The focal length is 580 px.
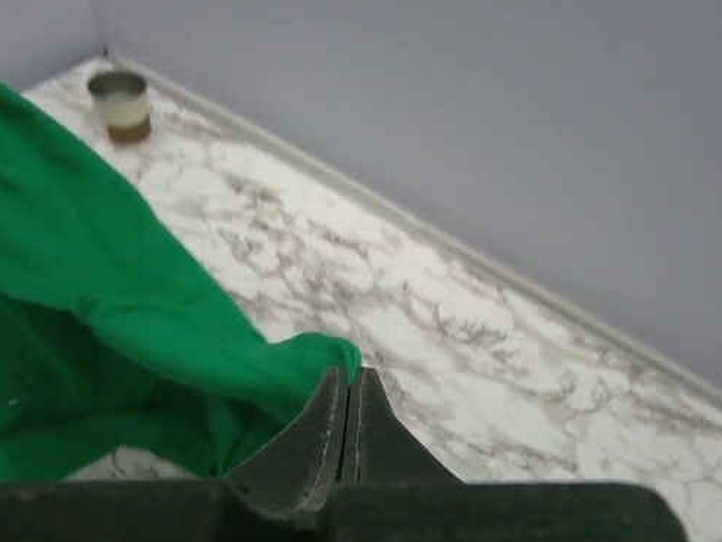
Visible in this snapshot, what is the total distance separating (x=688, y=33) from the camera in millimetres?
528

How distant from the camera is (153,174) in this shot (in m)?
0.821

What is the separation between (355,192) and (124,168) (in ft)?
1.065

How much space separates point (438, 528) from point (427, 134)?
754mm

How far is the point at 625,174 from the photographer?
2.094ft

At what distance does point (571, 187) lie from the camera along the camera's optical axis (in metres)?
0.685

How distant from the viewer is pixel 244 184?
835mm

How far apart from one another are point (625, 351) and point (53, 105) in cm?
89.0

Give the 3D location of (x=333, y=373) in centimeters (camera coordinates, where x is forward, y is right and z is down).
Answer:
(14.1, -0.7, 2.5)

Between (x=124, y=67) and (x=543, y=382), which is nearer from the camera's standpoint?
(x=543, y=382)

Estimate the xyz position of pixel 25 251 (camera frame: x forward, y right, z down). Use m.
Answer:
(0.298, -0.171, -0.010)

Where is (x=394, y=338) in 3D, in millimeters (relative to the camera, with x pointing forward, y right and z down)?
(702, 42, 82)

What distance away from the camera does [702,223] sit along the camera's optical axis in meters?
0.622

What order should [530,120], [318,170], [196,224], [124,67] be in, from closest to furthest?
[530,120]
[196,224]
[318,170]
[124,67]

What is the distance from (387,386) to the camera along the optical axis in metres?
0.657

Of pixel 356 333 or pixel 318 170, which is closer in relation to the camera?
pixel 356 333

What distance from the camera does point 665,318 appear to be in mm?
720

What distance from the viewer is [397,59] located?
0.715 meters

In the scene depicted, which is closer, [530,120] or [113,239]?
[113,239]

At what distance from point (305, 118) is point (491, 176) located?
294mm

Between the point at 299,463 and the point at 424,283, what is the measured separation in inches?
27.02

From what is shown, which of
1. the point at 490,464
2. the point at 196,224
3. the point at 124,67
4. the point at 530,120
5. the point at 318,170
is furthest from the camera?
the point at 124,67

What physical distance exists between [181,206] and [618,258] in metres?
0.571
